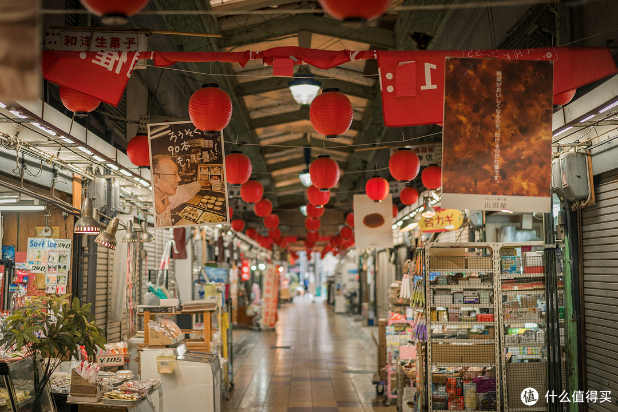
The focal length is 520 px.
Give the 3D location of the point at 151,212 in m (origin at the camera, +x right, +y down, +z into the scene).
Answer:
(-3.34, 0.13, 11.12)

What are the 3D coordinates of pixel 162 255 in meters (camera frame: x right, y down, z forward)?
(-3.37, 1.14, 12.03)

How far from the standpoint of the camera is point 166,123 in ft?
19.7

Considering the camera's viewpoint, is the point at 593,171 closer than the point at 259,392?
Yes

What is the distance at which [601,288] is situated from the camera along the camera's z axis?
5.95m

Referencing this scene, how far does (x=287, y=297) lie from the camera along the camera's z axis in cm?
4744

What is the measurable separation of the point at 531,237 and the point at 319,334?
13092mm

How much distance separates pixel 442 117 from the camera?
4.79 meters

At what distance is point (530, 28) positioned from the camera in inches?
257

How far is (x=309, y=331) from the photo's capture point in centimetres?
2133

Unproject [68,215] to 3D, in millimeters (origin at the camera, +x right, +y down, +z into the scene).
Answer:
(-3668, 144, 7984)

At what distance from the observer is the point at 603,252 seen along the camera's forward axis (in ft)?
19.3

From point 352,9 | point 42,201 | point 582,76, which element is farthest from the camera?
point 42,201

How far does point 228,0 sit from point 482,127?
19.6 feet

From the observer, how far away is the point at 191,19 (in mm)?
8172

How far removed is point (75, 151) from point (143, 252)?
17.3 ft

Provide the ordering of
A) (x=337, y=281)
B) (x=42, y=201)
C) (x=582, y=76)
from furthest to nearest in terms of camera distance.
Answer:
(x=337, y=281)
(x=42, y=201)
(x=582, y=76)

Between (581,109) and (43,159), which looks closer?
(581,109)

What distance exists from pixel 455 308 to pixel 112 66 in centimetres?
496

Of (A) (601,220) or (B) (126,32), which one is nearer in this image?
(B) (126,32)

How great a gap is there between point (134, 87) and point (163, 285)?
3.84m

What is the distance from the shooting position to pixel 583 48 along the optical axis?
182 inches

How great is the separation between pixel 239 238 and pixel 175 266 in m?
9.30
